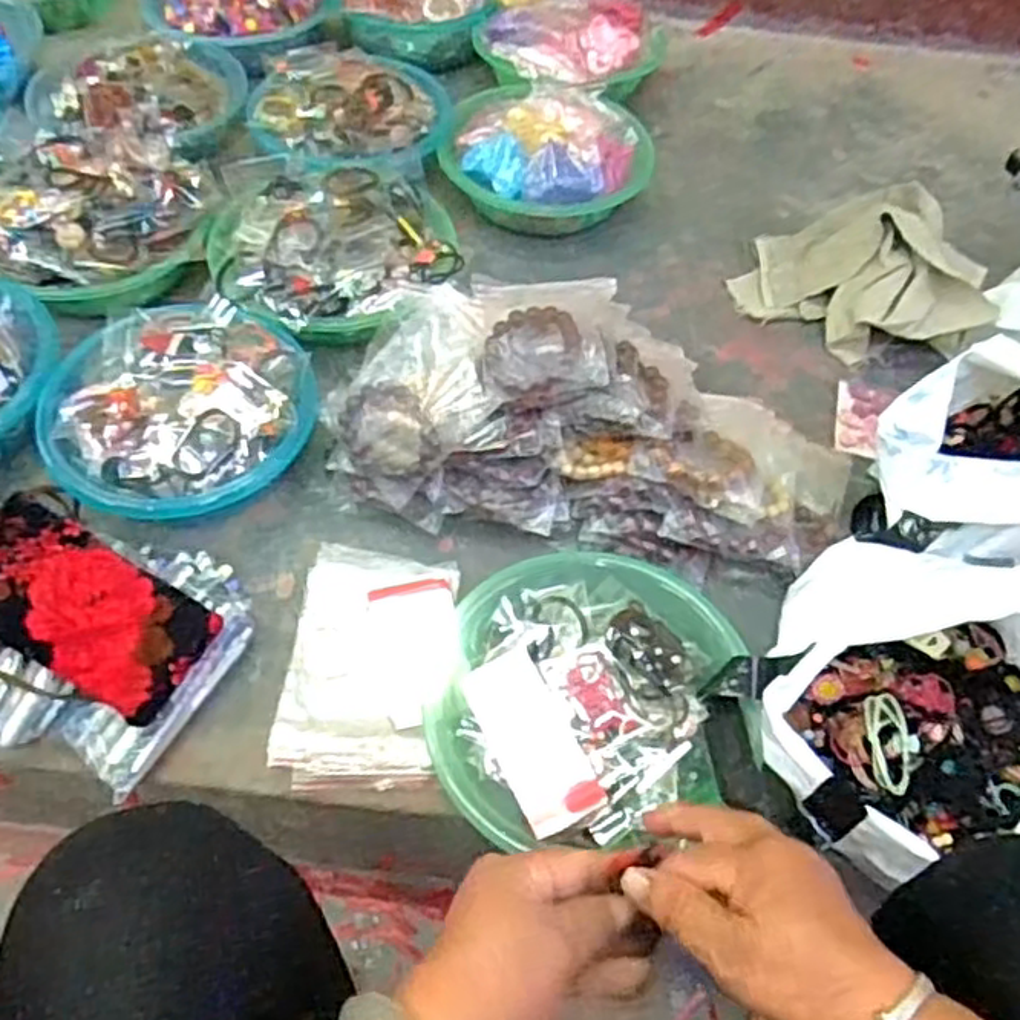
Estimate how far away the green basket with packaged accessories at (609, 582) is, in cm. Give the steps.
Edges: (450, 652), (748, 652)
Actual size: about 21.9 cm
Size in the image = 748 - 450 = 298 px
Focal length: about 900 px
Distance = focal length * actual size / size in the image = 900 * 21.9 / 298 = 66.1 cm
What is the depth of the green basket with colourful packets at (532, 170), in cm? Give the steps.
Edges: (437, 159), (655, 159)
Actual size: about 24.6 cm
Size in the image = 655 - 437 = 218 px
Distance = focal length * actual size / size in the image = 900 * 24.6 / 218 = 101.6 cm
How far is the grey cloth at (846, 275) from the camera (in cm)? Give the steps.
Edges: (734, 306), (944, 220)
Actual size: about 23.7 cm
Size in the image = sqrt((944 - 734)^2 + (306 - 220)^2) = 227 px
Distance = focal length * actual size / size in the image = 900 * 23.7 / 227 = 94.0 cm
